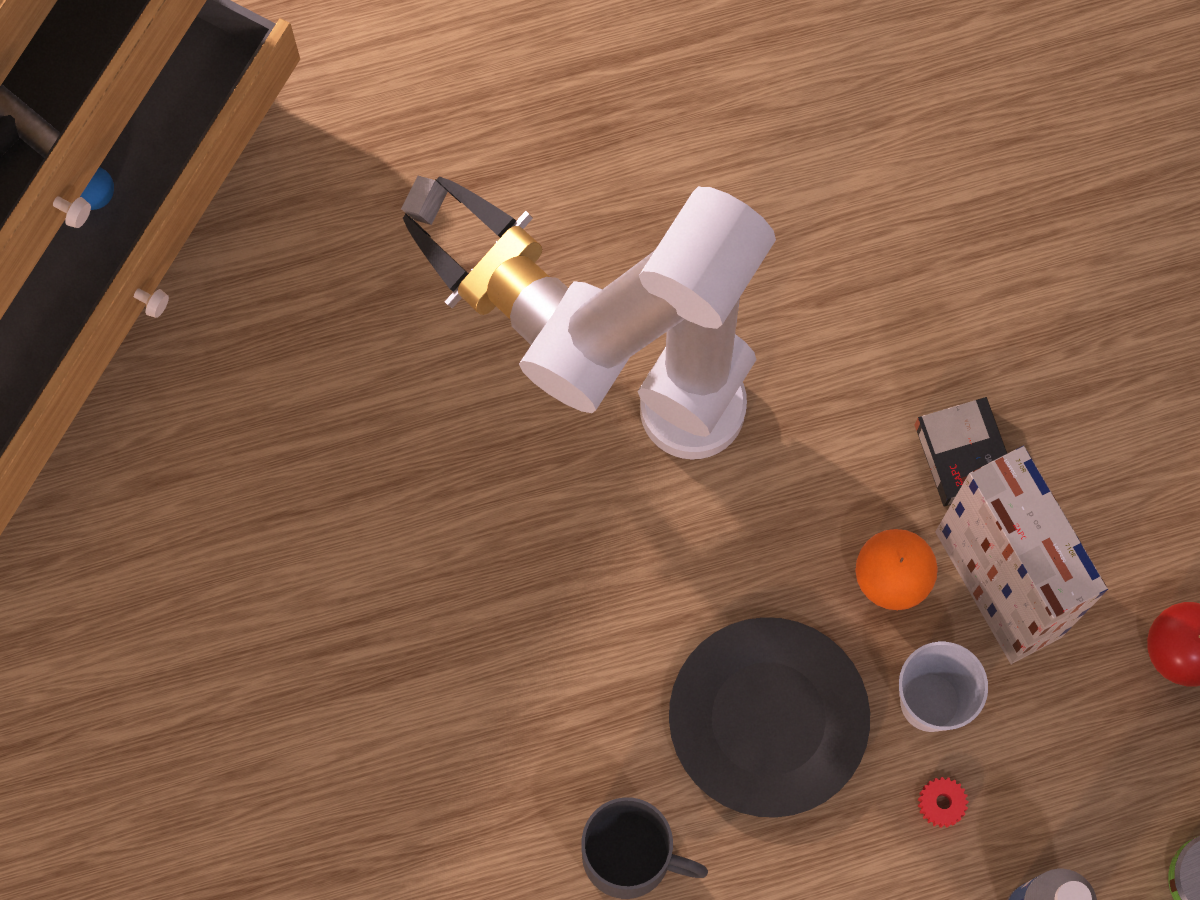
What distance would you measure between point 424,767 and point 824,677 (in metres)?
0.393

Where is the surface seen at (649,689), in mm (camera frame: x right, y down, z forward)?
(48, 231, 2358)

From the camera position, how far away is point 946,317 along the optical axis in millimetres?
2459

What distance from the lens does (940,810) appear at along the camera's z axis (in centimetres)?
231.2

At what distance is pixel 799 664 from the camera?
7.738 feet

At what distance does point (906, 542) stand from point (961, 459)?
11.8 cm

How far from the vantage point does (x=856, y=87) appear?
8.284 feet

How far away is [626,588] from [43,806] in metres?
0.595

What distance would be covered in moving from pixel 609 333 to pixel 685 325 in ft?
0.220

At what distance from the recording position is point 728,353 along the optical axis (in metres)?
2.201

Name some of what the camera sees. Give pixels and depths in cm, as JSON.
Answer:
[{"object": "mug", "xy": [631, 849], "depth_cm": 231.3}, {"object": "box", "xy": [959, 444], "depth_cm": 239.4}]

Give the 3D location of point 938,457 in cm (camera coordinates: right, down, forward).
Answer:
(33.1, 0.7, 239.0)

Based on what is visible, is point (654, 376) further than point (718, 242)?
Yes

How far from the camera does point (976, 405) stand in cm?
240.4

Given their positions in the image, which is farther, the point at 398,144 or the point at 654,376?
the point at 398,144

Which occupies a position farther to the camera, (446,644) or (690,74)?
(690,74)

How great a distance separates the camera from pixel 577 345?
6.963ft

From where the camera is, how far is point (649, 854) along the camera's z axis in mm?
2312
